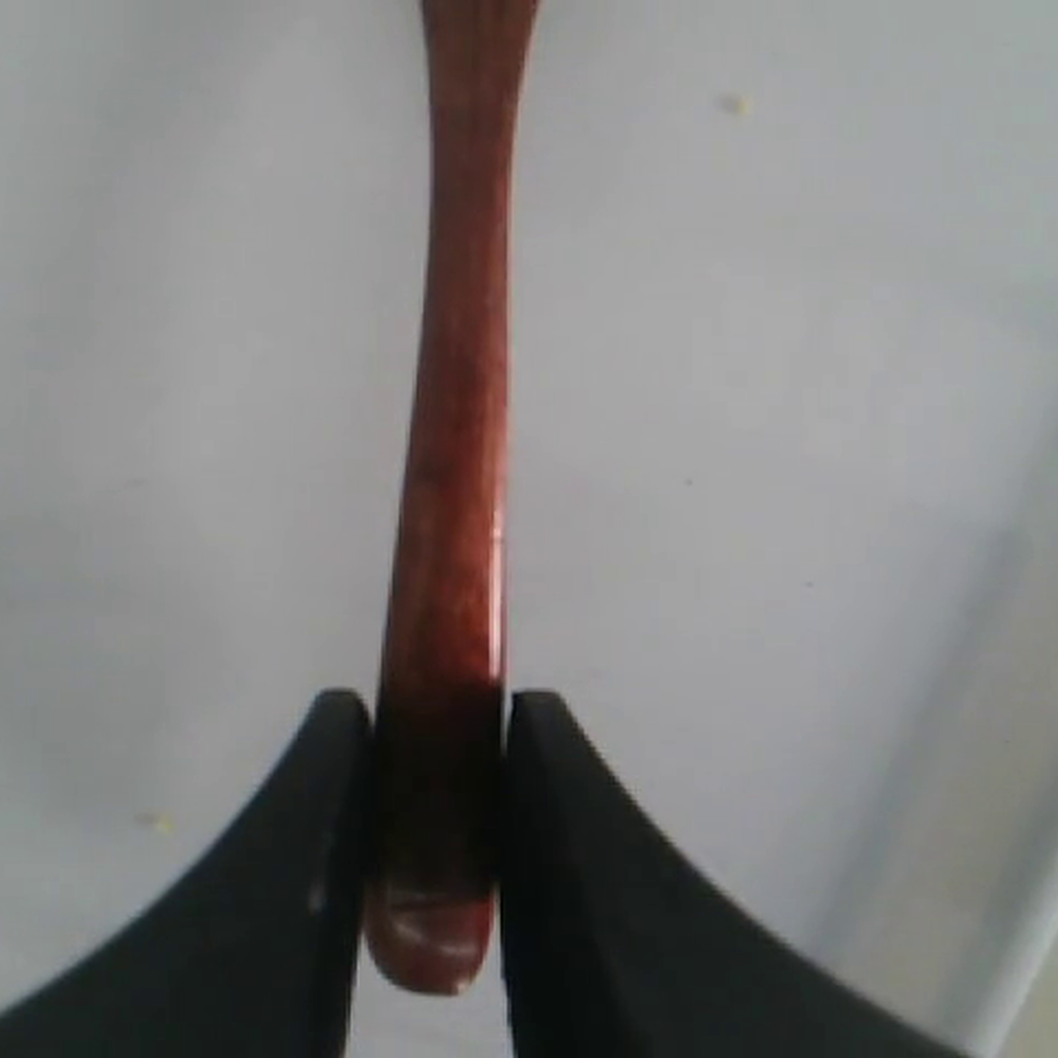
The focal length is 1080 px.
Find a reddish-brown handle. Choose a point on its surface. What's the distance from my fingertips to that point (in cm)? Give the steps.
Where the fingertips would meet: pixel (438, 770), depth ≈ 12.0 cm
Reddish-brown handle: pixel (444, 649), depth ≈ 10.6 cm
Forward = object depth - fingertip depth = 10.6 - 12.0 = -1.4 cm
Right of the fingertips ≈ 0.1 cm
Down from the fingertips ≈ -1.6 cm
Straight-line distance = √(forward² + right² + down²) = √((-1.4)² + 0.1² + (-1.6)²) = 2.1 cm
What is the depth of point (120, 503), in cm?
13.9
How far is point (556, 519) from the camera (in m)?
0.144
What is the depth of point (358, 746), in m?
0.102
